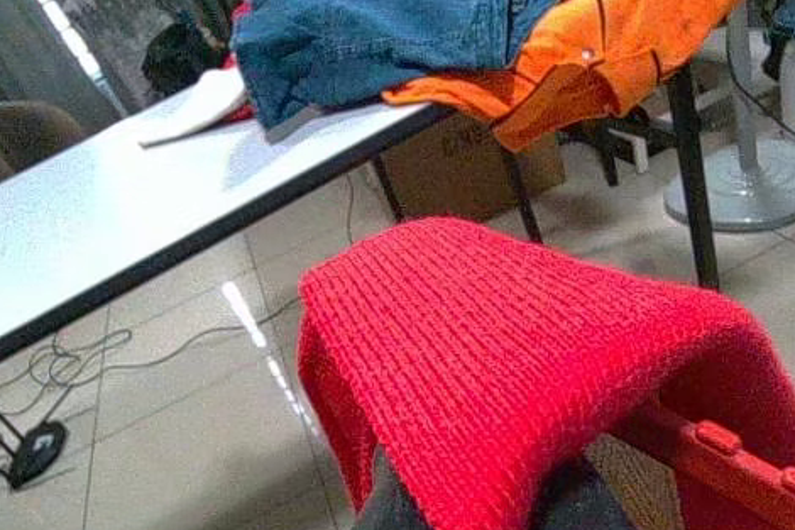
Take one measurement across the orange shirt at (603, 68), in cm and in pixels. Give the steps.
Real size ≈ 13.1 cm
Endpoints: (562, 3), (629, 109)
Apparent size = √((629 − 562)² + (109 − 3)²) = 125 px
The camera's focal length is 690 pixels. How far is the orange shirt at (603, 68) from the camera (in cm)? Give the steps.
Distance = focal length × real size / apparent size = 690 × 13.1 / 125 = 72.3 cm
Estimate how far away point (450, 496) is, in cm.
6.1
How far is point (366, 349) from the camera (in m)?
0.082
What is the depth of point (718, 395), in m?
0.097
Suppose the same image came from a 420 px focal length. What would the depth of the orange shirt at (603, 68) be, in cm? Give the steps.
Distance = focal length × real size / apparent size = 420 × 13.1 / 125 = 44.0 cm
